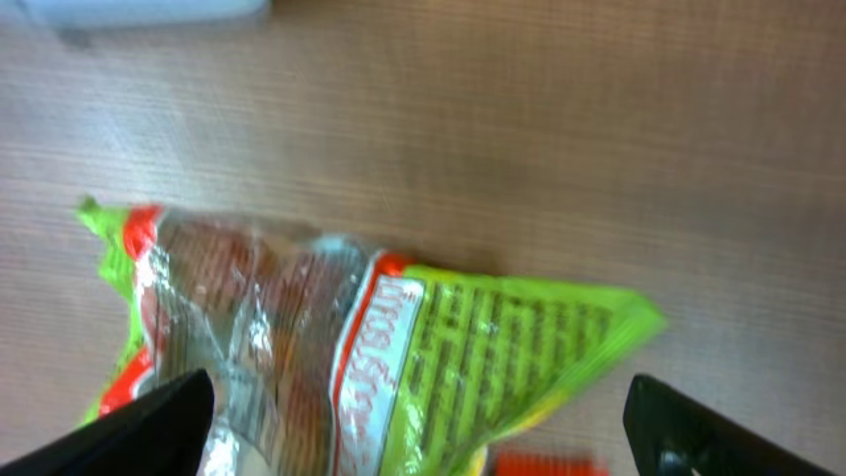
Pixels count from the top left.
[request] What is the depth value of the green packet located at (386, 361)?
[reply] Roughly 13.6 centimeters.
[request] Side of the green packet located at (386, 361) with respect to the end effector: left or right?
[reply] Left.
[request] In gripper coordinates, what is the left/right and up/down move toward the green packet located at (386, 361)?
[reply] Left by 1.0 centimeters; down by 2.2 centimeters.
